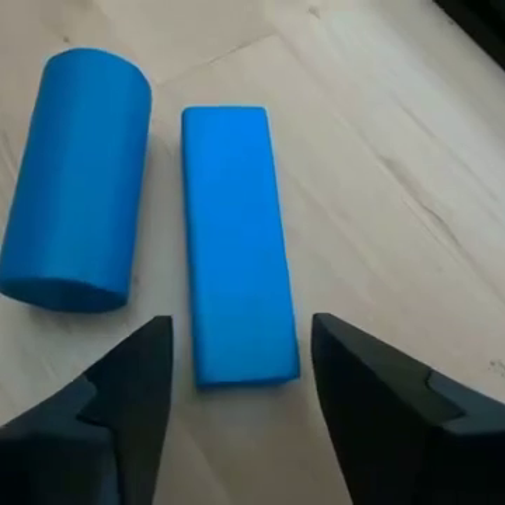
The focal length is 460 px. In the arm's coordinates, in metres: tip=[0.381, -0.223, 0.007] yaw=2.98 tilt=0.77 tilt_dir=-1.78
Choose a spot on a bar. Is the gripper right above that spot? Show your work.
Bar: pixel (237, 241)
Spot straight below the gripper: (244, 331)
Error right in the image ≈ -0.002 m
Error up in the image ≈ 0.022 m
Image right, in the arm's axes = (cos(yaw), sin(yaw)) = (cos(2.98), sin(2.98)) = (-0.987, 0.161)
Image up, in the arm's axes = (-sin(yaw), cos(yaw)) = (-0.161, -0.987)
Move = error right × image right + error up × image up = -0.002 × (-0.987, 0.161) + 0.022 × (-0.161, -0.987) = (-0.002, -0.022) m
Goal = tip + move = (0.381, -0.223) + (-0.002, -0.022) = (0.379, -0.245) m
Length of the move = √((-0.002)² + (-0.022)²) = 0.022 m
Lined up (within 0.02 m)? 0.022 ≥ 0.02, so no
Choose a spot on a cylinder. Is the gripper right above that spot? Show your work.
Cylinder: pixel (75, 177)
Spot straight below the gripper: (244, 331)
Error right in the image ≈ -0.039 m
Error up in the image ≈ 0.030 m
Image right, in the arm's axes = (cos(yaw), sin(yaw)) = (cos(2.98), sin(2.98)) = (-0.987, 0.161)
Image up, in the arm's axes = (-sin(yaw), cos(yaw)) = (-0.161, -0.987)
Move = error right × image right + error up × image up = -0.039 × (-0.987, 0.161) + 0.030 × (-0.161, -0.987) = (0.034, -0.036) m
Goal = tip + move = (0.381, -0.223) + (0.034, -0.036) = (0.415, -0.259) m
Length of the move = √(0.034² + (-0.036)²) = 0.050 m
Lined up (within 0.02 m)? 0.050 ≥ 0.02, so no
